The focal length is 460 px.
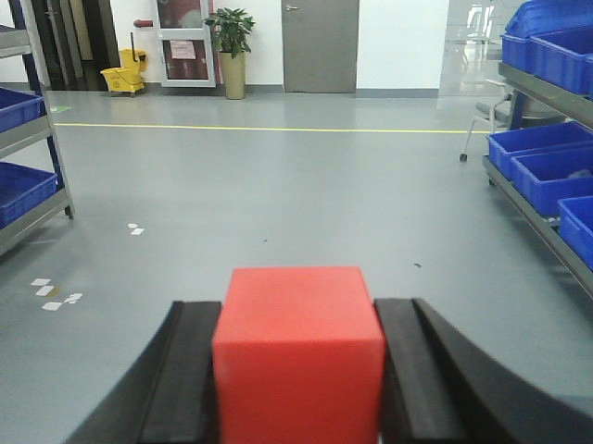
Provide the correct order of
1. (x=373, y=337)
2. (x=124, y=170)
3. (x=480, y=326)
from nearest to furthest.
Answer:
(x=373, y=337) < (x=480, y=326) < (x=124, y=170)

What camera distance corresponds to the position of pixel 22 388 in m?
1.413

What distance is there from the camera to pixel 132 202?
2.655 metres

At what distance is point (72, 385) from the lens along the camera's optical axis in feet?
4.652

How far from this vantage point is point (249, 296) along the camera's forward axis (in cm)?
10.2

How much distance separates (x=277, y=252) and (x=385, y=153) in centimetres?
153.5

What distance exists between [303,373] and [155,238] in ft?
7.479

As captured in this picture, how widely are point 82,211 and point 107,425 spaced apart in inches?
107.61

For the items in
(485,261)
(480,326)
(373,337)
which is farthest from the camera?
(485,261)

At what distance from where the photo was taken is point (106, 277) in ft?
6.415

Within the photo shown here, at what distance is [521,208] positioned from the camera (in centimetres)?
207.2

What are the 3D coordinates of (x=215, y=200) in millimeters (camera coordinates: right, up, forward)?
(-467, 37, 2653)

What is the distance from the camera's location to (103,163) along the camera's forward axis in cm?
328.1

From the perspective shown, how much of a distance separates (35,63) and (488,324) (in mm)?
2210

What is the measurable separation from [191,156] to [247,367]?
3381 millimetres

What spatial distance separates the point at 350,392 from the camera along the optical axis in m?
0.090

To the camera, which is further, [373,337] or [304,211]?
[304,211]

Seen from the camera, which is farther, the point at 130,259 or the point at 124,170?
the point at 124,170

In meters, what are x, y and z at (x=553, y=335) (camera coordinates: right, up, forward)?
(0.865, -0.434, 1.565)

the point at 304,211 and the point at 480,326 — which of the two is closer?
the point at 480,326

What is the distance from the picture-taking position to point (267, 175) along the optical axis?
9.780 feet

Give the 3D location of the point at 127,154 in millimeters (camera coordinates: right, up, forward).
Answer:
(-1256, 393, 3439)

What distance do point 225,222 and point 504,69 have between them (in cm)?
161.7
